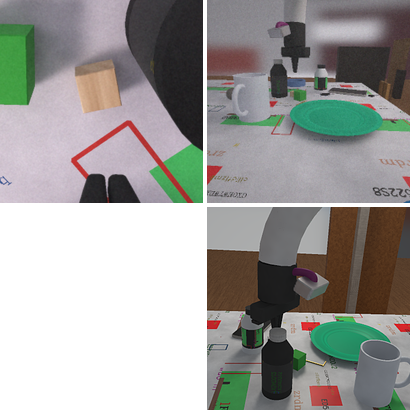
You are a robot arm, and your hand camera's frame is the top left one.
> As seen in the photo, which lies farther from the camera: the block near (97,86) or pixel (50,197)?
pixel (50,197)
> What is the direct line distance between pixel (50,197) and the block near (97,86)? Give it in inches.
about 3.0 inches
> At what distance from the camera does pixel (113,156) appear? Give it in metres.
about 0.212 metres
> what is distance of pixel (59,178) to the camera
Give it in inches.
about 8.4 inches
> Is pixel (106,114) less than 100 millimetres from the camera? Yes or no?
no
